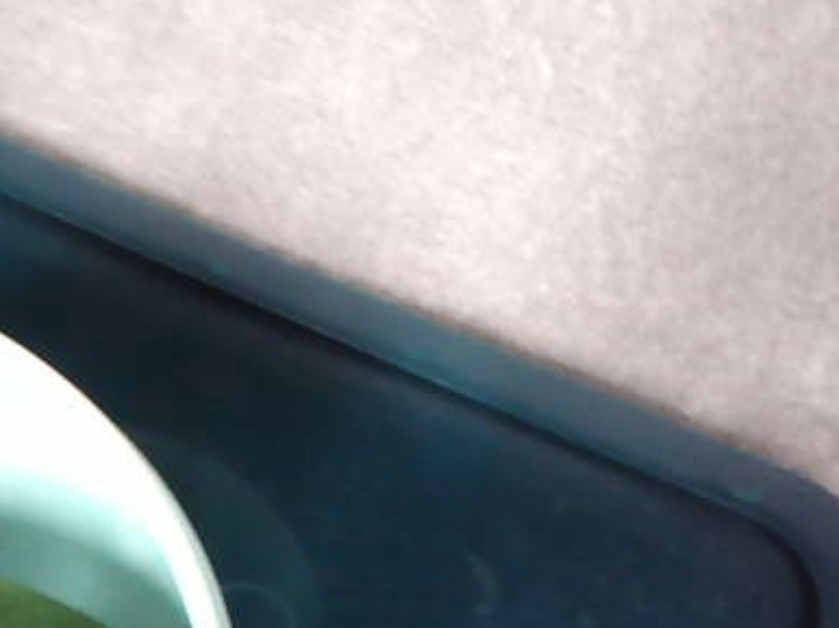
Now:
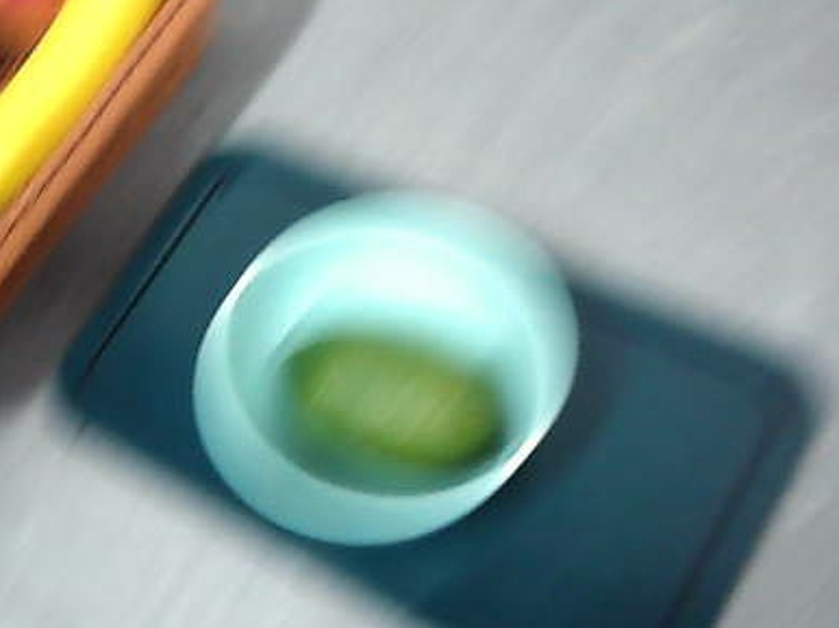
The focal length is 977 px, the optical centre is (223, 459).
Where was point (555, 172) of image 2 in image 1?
[323, 69]
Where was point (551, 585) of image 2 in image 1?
out of view
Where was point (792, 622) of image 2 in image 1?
out of view
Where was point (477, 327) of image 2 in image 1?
[116, 549]
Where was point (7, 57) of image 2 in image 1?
out of view
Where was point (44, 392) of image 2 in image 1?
out of view
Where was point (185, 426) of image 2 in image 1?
out of view
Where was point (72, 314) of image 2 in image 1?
out of view
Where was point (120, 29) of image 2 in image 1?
out of view
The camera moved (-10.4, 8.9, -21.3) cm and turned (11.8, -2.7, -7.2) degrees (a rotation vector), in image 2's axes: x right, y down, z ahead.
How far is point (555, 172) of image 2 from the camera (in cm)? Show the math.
In image 1: (323, 69)
Lens distortion: small
With the camera's turn undone = (323, 69) rotated by (-11.8, 2.7, 7.2) degrees = (396, 302)
Parallax in x = 396 − 555 = -159 px
Pixels from centre = 396 − 223 = 173 px
Depth = (focal length × move right − pixels from centre × move ahead) ÷ parallax = (977 × (-10.4) − 173 × (-21.3)) ÷ (-159) = (-10160.8 − (-3684.9)) ÷ (-159) = -6475.9 ÷ (-159) = 40.7 cm
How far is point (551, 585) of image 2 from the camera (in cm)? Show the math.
In image 1: out of view, so can't triangulate
Depth ≈ 35.5 cm
